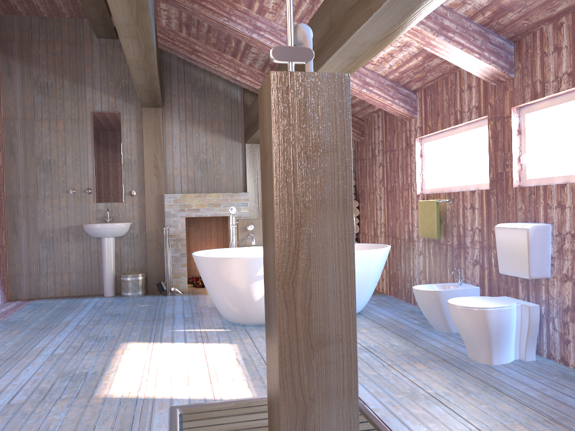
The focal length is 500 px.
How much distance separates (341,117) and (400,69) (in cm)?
345

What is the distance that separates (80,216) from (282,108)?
5.69 m

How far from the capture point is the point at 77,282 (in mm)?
6524

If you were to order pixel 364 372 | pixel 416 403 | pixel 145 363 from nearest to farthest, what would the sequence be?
pixel 416 403 → pixel 364 372 → pixel 145 363

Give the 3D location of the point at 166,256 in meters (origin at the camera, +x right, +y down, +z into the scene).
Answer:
(-1.60, 0.54, 6.56)

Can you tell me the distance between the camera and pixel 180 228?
260 inches

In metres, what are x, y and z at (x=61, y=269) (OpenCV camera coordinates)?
(-2.94, 0.71, 6.48)

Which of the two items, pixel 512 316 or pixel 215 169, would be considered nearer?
pixel 512 316

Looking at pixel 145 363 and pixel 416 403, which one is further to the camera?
pixel 145 363

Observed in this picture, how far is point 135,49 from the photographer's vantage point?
4260 mm

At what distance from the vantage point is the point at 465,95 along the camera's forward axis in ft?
13.8

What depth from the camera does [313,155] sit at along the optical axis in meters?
1.55

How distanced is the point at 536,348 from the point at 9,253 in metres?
6.03

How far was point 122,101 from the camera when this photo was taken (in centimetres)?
663

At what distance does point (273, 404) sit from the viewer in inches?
65.3

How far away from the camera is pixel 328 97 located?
1.56m

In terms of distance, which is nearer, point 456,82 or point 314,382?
point 314,382

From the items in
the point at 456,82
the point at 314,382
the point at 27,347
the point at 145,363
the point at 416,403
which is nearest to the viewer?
the point at 314,382

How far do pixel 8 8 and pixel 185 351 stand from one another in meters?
5.06

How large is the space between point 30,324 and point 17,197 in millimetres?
2182

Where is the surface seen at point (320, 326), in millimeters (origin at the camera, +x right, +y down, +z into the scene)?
(103, 349, 1560)

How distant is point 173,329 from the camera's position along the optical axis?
14.7ft

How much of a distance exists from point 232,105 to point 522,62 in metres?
4.24
